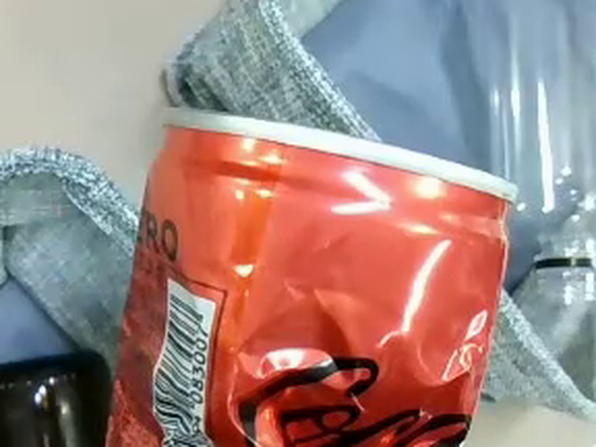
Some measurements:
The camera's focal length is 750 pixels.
Query: Please compare the point at (404, 425) and the point at (522, 83) and say which is nearer to the camera.
Result: the point at (404, 425)
Query: If I'm looking through this camera, how far away is the point at (321, 156)? Answer in centimeters.
Result: around 9.0 cm
Query: How far apart are the point at (534, 181) and the point at (176, 388) in real space, point to point? Answer in centimeters.
Result: around 35.1 cm
Query: quick check: the point at (534, 181) or the point at (176, 388) closer to cam?
Result: the point at (176, 388)
Query: how far is it the point at (522, 83) to the point at (410, 272)
Answer in centimeters.
Result: around 35.4 cm
Query: Judge whether the point at (222, 137) lies more than 6.4 cm away from the camera. True or false?
Result: true
